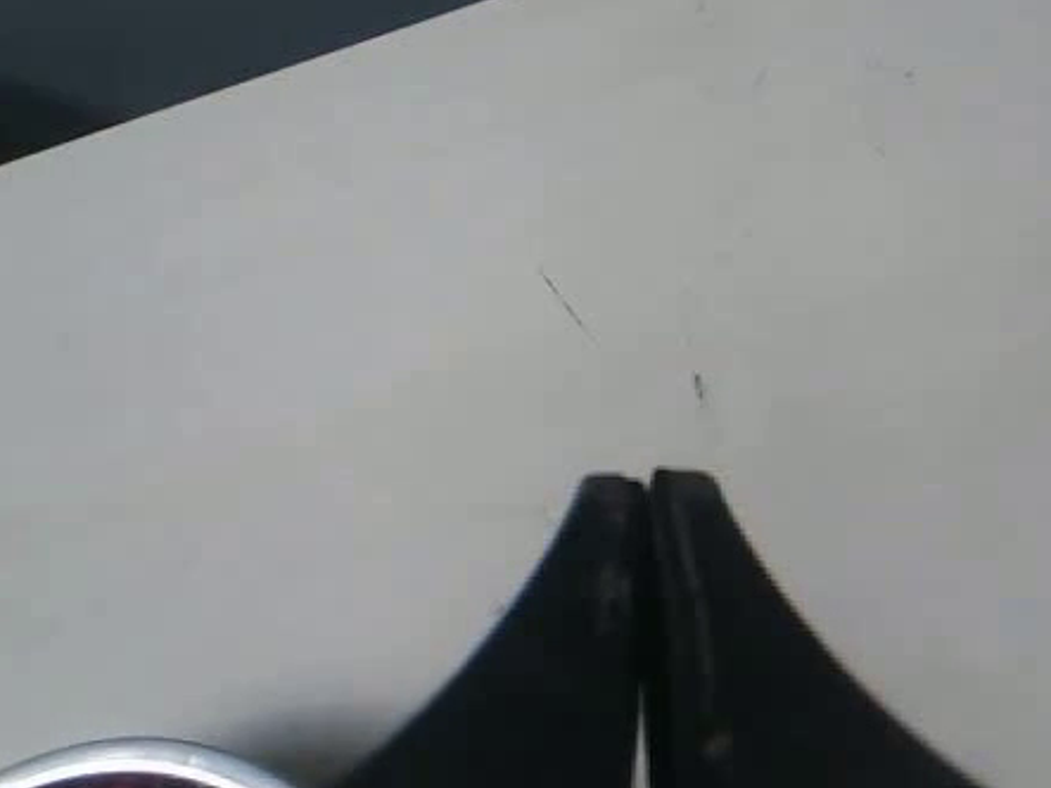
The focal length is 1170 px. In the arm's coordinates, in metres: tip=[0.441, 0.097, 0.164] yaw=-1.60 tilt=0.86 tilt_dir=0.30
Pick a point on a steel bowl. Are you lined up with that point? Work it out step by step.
Steel bowl: pixel (212, 786)
Where the gripper would land if it went straight down: (912, 701)
Gap right in the image ~ -0.167 m
Gap up in the image ~ -0.019 m
Image right, in the arm's axes = (cos(yaw), sin(yaw)) = (cos(-1.60), sin(-1.60)) = (-0.029, -1.000)
Image up, in the arm's axes = (-sin(yaw), cos(yaw)) = (1.000, -0.029)
Move = gap right * image right + gap up * image up = -0.167 * (-0.029, -1.000) + (-0.019) * (1.000, -0.029) = (-0.014, 0.168) m
Goal = tip + move = (0.441, 0.097) + (-0.014, 0.168) = (0.427, 0.265) m
Length of the move = sqrt((-0.014)**2 + 0.168**2) = 0.169 m
Lined up (within 0.02 m)? 0.169 >= 0.02, so no
